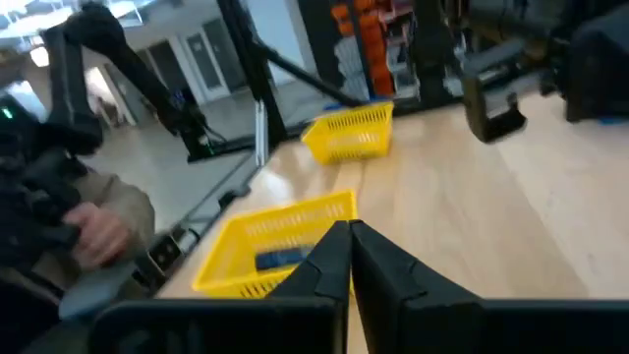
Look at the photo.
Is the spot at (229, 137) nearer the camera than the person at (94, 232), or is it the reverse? the person at (94, 232)
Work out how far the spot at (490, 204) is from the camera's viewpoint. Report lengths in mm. 339mm
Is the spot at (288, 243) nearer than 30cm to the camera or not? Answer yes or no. no
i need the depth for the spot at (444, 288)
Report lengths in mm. 60mm
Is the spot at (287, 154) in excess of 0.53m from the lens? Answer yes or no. yes
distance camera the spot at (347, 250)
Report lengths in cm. 8.0cm
